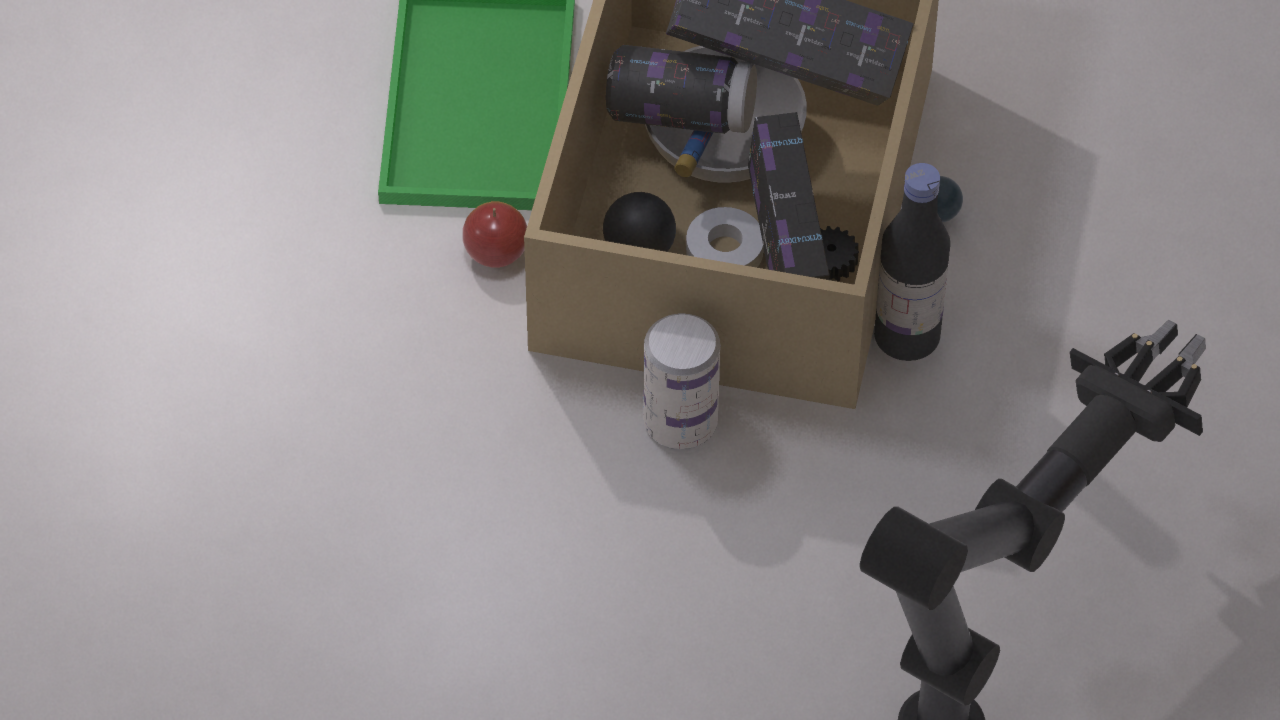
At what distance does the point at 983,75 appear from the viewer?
385.3 centimetres

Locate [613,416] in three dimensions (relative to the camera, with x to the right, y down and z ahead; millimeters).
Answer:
(-24, 50, 3625)

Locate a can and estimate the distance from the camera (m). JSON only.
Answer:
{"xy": [681, 381], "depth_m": 3.515}

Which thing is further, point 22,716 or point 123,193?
point 123,193

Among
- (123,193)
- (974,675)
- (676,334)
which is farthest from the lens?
(123,193)

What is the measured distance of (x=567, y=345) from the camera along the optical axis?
3646 mm

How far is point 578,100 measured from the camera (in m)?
3.628

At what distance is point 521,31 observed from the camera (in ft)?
12.725

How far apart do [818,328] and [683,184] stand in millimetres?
290

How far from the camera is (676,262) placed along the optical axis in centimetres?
351.3

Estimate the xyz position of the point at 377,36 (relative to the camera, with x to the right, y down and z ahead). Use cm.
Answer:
(-25.0, -30.8, 387.9)

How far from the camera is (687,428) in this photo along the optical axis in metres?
3.574

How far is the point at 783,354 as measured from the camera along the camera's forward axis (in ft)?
11.766

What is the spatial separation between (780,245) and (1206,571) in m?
0.467

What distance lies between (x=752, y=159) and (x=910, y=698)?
548mm

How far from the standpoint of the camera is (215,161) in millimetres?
3791

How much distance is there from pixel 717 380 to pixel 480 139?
40.0 centimetres

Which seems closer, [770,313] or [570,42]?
[770,313]
